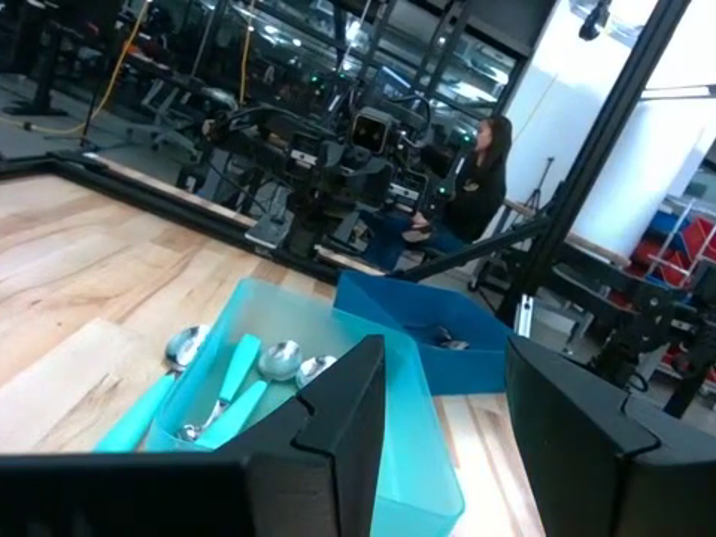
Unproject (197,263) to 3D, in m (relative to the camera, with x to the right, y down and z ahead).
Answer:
(-0.202, -0.006, 0.635)

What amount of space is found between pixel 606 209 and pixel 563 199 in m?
3.888

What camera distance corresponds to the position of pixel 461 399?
1.895 feet

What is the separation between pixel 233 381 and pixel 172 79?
4.126 meters

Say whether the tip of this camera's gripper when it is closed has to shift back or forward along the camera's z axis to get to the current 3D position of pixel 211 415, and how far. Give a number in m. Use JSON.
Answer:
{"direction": "forward", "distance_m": 0.263}

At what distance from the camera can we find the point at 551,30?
4673 millimetres

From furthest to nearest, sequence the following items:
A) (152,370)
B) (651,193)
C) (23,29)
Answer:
(23,29) → (651,193) → (152,370)

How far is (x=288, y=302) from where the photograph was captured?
49.1 centimetres

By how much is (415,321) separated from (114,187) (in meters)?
0.484

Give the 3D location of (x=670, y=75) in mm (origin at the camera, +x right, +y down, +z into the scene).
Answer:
(2418, -1499, 3522)

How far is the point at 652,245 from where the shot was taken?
444.4cm

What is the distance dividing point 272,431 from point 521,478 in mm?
473

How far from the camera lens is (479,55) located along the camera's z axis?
4691 mm

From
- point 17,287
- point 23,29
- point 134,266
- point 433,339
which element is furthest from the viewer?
point 23,29

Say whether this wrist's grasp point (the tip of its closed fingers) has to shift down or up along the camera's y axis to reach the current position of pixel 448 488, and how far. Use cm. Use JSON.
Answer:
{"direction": "down", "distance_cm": 12.2}

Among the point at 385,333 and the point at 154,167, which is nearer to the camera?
the point at 385,333

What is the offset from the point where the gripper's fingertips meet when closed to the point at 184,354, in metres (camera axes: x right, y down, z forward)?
(-0.165, 0.052, 0.310)

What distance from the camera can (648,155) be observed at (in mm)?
3947

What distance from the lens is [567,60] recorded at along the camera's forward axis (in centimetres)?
469.9

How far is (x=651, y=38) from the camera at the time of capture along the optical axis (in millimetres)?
672

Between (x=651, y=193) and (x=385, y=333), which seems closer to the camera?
(x=385, y=333)

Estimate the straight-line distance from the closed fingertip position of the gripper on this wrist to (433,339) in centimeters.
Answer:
61.7

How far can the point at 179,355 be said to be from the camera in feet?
1.362

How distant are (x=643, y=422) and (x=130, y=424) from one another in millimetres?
329

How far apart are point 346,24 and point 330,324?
4.551m

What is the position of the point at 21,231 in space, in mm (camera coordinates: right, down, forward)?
(-345, -38, 528)
